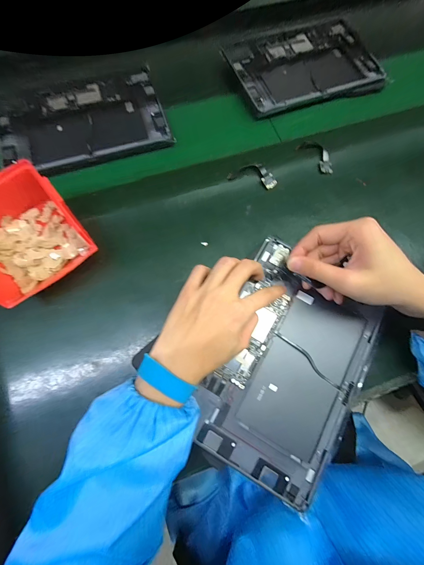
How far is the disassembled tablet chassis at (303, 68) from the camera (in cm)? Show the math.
Endpoints: (239, 82), (370, 52)
Physical size ≈ 24.2 cm
Apparent size = √((370 − 239)² + (82 − 52)²) = 134 px
Focal length ≈ 240 px
Depth = focal length × physical size ÷ apparent size = 240 × 24.2 ÷ 134 = 43.3 cm
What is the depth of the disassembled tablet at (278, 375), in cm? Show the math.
Endpoints: (290, 246), (201, 449)
Physical size ≈ 26.2 cm
Apparent size = √((290 − 201)² + (449 − 246)²) = 222 px
Depth = focal length × physical size ÷ apparent size = 240 × 26.2 ÷ 222 = 28.3 cm
